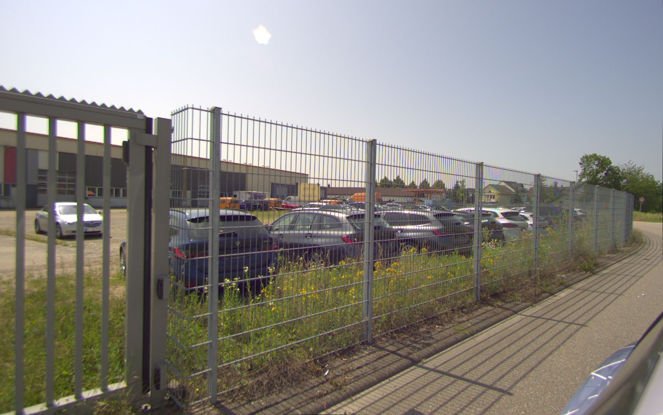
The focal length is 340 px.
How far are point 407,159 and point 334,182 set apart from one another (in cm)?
116

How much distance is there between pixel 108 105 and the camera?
231cm

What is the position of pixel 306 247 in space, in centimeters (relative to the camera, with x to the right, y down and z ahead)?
(-44, 88, 719)

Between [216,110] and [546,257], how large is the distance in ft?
25.3

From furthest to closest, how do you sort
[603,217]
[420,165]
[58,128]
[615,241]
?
[615,241] → [603,217] → [420,165] → [58,128]

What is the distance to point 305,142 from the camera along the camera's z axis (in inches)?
117

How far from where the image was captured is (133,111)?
2.39m

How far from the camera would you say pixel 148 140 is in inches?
95.8

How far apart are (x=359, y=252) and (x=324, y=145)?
367cm

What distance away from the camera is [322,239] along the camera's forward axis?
6919mm

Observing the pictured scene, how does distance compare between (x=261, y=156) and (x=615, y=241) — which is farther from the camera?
(x=615, y=241)

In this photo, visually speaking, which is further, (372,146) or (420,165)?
(420,165)

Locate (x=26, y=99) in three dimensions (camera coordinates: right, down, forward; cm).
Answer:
(-177, -59, 201)

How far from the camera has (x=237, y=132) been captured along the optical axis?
2.58 metres

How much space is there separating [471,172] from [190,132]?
4.05 meters

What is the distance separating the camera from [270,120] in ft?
9.00

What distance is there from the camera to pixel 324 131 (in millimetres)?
3128

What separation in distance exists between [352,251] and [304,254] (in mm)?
1307

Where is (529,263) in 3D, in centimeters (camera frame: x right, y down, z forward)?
(390, 110, 661)

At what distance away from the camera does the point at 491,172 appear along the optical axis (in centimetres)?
543

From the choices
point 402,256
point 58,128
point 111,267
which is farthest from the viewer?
point 111,267

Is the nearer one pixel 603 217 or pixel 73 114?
pixel 73 114

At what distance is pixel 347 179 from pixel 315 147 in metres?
0.47
